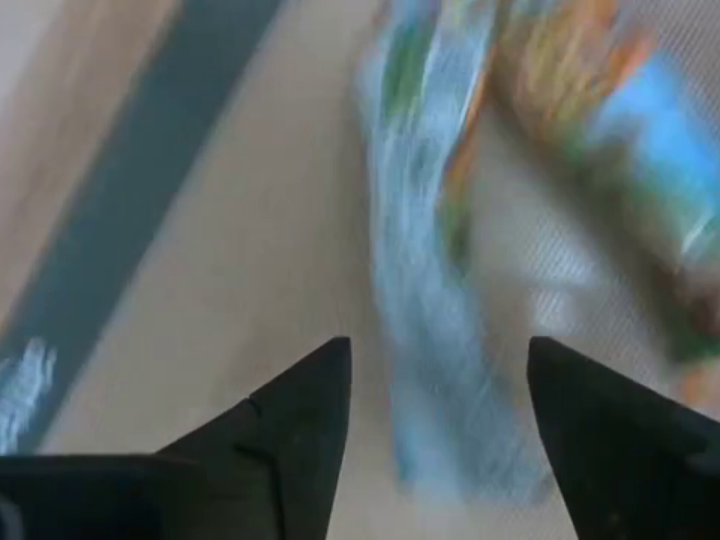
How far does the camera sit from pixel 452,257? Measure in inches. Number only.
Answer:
5
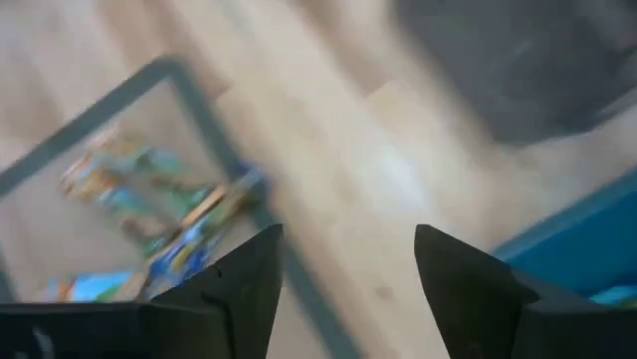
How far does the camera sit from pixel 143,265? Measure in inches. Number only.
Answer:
11
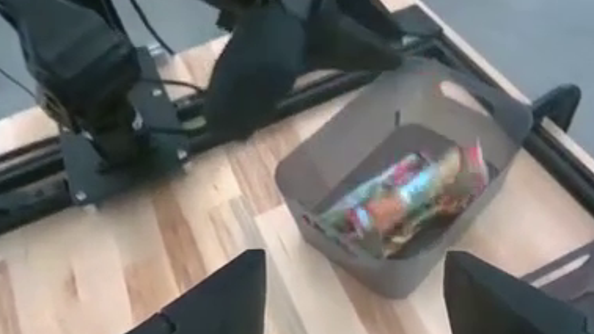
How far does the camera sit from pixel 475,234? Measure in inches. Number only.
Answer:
18
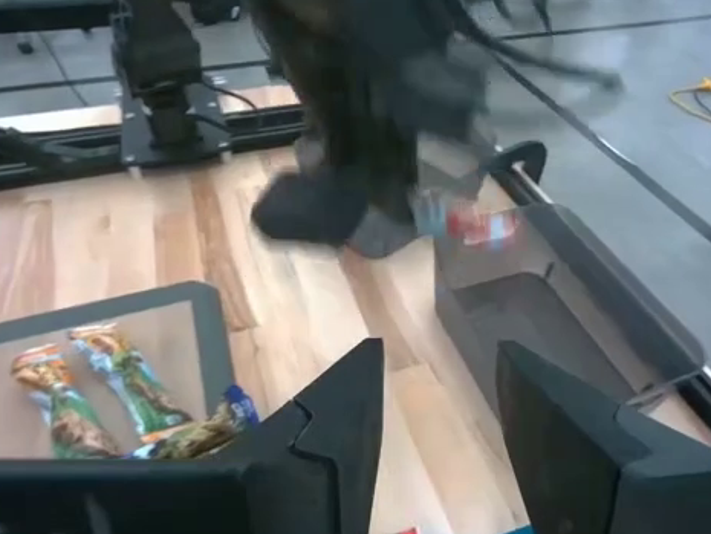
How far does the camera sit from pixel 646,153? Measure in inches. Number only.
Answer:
89
